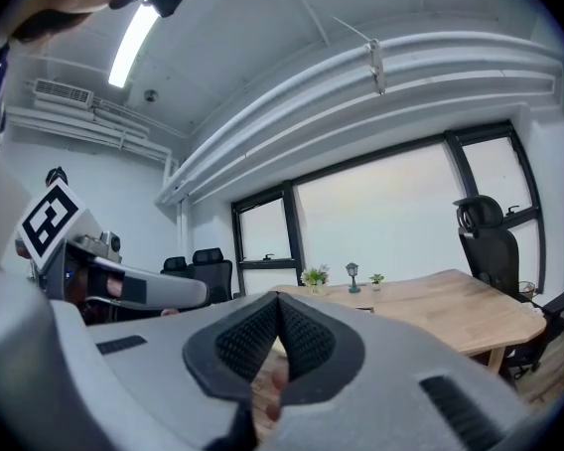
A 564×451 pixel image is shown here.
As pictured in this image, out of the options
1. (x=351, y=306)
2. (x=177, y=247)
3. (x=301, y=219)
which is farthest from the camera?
(x=177, y=247)

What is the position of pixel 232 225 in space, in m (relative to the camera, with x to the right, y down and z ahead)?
(-0.689, 0.009, 2.035)

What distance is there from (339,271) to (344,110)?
139.0cm

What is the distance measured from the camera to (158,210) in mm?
2013

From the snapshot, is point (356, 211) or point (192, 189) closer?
point (356, 211)

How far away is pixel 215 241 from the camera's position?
1.84m

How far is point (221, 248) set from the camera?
1.83 m

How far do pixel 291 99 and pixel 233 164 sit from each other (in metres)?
0.89

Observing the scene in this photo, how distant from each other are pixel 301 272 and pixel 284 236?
441 millimetres

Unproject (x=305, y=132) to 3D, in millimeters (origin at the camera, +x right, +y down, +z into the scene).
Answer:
(207, -808, 1164)

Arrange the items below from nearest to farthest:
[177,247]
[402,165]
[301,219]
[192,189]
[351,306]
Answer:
[351,306]
[402,165]
[301,219]
[192,189]
[177,247]

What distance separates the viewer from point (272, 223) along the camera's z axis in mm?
1764

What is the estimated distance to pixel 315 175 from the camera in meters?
1.46

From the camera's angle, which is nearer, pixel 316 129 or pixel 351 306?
pixel 351 306

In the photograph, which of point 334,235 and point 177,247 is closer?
point 334,235

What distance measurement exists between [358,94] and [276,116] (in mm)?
609

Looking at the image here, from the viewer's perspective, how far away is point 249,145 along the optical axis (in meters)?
1.19

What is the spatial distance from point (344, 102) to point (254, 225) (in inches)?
63.11

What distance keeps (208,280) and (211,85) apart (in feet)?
8.18

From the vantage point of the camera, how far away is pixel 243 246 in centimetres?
201.1

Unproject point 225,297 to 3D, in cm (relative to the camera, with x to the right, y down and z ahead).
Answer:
(-59.2, 77.0, 145.3)

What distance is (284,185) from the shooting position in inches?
63.30

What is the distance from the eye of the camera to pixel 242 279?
1.95 metres
